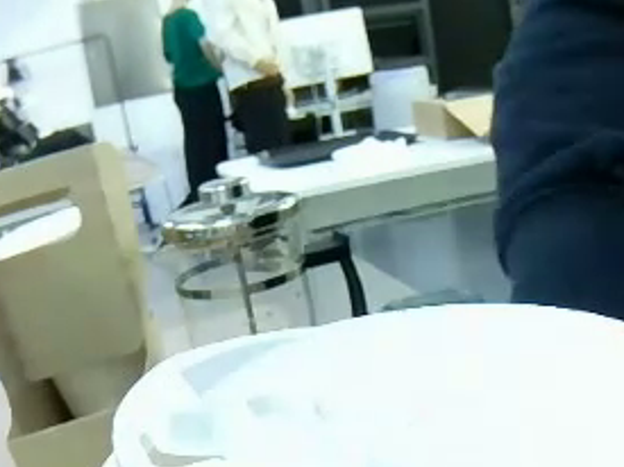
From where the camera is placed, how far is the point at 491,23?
6.654m

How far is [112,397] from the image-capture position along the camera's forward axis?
21.73 inches

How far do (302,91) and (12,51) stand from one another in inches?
91.60

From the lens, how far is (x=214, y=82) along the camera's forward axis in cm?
468.4

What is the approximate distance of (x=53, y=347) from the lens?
1.685ft

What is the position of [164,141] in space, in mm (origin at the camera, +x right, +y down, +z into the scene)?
(-1116, -710, 6211)

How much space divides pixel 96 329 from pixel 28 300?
0.159ft

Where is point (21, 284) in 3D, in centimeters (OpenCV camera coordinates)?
(-18.2, 2.7, 49.8)

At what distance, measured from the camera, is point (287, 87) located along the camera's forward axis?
4.936 meters

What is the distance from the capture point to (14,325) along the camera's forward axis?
1.653 feet

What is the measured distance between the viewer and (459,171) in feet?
5.100

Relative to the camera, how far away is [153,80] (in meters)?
6.143

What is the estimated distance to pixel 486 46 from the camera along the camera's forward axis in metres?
6.661

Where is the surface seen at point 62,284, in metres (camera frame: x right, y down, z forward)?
(-0.157, 0.028, 0.506)
